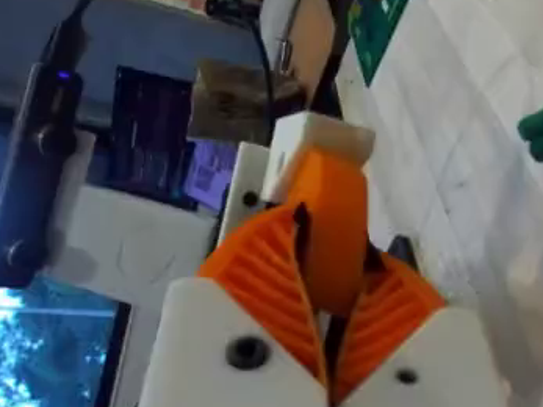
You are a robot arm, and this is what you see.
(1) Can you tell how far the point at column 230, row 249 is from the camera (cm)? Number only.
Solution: 14.9
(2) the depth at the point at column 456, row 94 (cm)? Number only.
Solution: 48.9
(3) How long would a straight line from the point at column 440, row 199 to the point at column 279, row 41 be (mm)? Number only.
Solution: 1790
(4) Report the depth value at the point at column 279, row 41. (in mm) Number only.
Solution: 2159
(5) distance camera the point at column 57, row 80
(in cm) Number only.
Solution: 32.0
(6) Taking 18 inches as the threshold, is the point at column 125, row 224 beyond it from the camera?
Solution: No.
